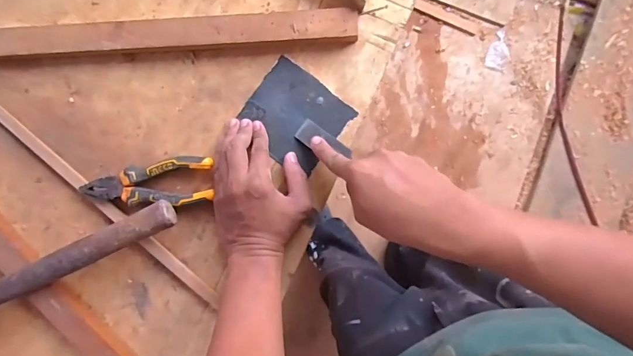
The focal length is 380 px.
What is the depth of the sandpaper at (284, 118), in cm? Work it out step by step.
Edge pixels: (264, 76), (338, 135)
Actual span parallel to the image plane ≈ 11.0 cm
Apparent span = √((338 - 264)² + (135 - 76)²) = 95 px
Distance from the camera = focal length · actual span / apparent span = 380 · 11.0 / 95 = 44.0 cm
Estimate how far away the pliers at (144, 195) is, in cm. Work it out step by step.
Edge pixels: (78, 189), (214, 163)
Actual span parallel to the image plane ≈ 16.3 cm
Apparent span = √((214 - 78)² + (189 - 163)²) = 138 px
Distance from the camera = focal length · actual span / apparent span = 380 · 16.3 / 138 = 44.9 cm
